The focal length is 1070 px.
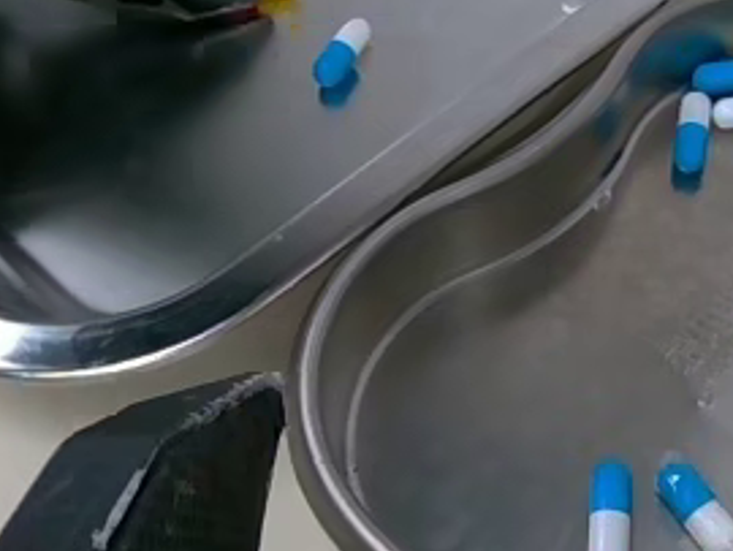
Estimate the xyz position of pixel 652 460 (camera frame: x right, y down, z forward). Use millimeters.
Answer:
(53, 34, 190)

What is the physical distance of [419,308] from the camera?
8.41 inches

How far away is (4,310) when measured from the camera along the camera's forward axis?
0.22 meters

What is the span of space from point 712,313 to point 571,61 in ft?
0.22

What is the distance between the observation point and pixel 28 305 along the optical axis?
228 millimetres

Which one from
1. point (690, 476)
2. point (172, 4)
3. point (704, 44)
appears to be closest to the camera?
point (690, 476)

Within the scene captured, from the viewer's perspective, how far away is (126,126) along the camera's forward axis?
0.877 feet

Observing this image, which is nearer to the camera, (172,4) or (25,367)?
(25,367)

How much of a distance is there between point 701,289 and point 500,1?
4.17 inches

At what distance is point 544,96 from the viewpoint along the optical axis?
9.18 inches

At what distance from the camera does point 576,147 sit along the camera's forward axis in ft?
0.74

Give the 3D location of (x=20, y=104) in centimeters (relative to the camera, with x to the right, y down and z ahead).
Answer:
(-8.2, -4.1, 27.6)

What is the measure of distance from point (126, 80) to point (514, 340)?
0.415 feet

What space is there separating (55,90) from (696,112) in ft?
0.51

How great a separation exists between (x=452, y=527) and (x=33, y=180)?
13.4 cm

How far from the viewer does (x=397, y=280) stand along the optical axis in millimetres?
212

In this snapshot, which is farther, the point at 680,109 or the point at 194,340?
the point at 680,109

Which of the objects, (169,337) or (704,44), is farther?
(704,44)

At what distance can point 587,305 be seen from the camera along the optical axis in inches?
8.42

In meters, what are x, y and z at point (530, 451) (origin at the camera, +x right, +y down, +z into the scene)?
(0.030, 0.033, 0.193)

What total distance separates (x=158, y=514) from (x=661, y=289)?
0.524 feet

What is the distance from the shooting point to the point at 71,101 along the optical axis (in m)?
0.28

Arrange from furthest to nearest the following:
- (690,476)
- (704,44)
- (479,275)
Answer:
(704,44)
(479,275)
(690,476)
